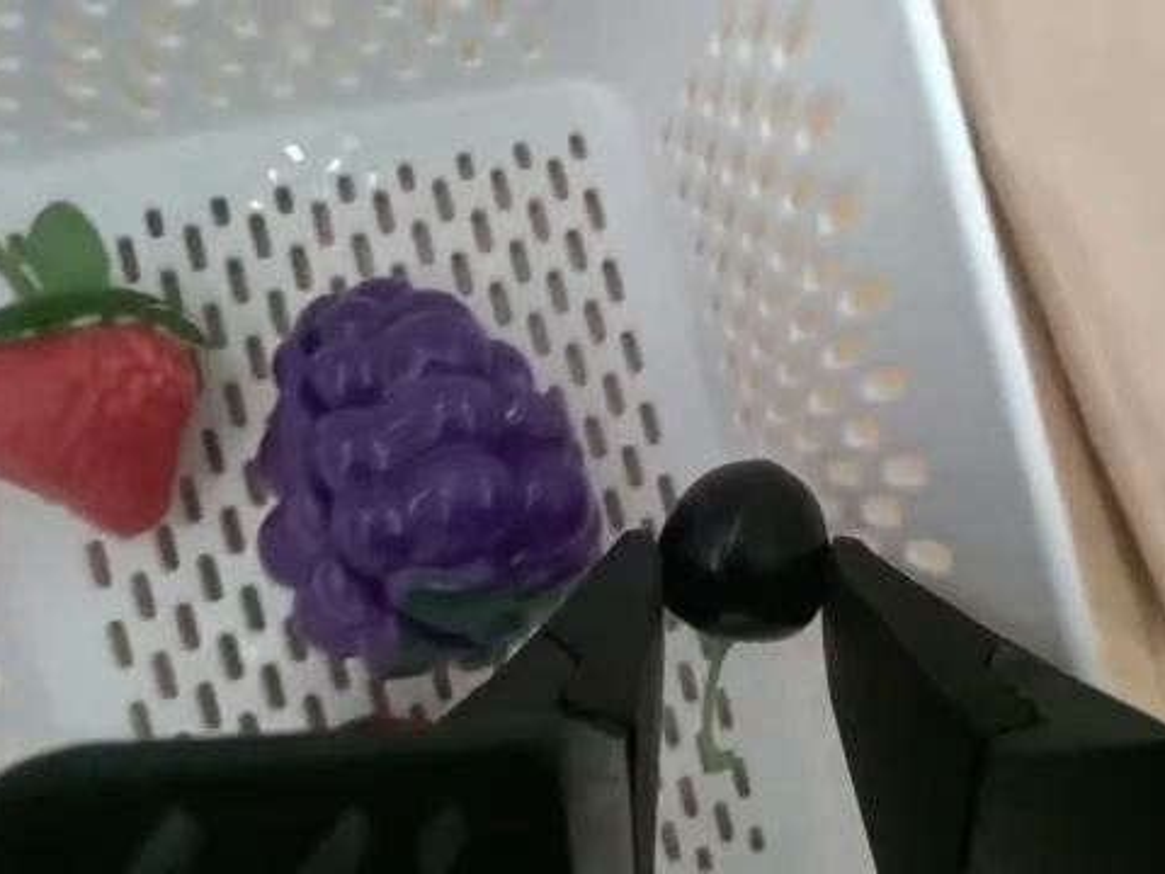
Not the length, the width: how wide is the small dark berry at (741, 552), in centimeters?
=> 1.9 centimeters.
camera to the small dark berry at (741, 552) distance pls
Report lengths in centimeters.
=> 8.6 centimeters.
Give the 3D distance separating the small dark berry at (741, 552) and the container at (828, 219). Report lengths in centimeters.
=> 4.3 centimeters.
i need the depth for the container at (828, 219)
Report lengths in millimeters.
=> 97 millimeters.
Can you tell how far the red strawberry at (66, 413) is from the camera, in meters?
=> 0.106 meters.
